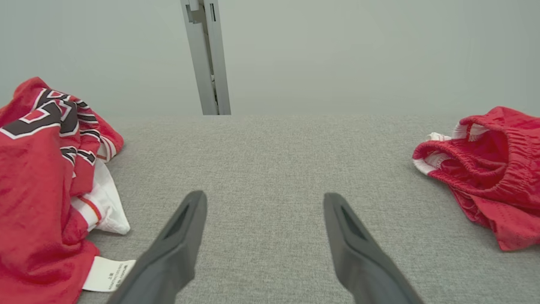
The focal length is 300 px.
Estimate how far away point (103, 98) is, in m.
0.798
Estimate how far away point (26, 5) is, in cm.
67.9
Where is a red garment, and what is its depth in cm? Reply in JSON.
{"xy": [535, 178], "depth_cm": 20.9}
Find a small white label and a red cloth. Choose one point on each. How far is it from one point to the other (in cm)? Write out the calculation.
Small white label: at (108, 271), depth ≈ 22.0 cm
Red cloth: at (2, 254), depth ≈ 20.2 cm
Difference across the image ≈ 7.0 cm
Depth difference = 22.0 − 20.2 = 1.8 cm
Distance = √(difference across the image² + depth difference²) = √(7.0² + 1.8²) = 7.2 cm
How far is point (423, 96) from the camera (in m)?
0.715
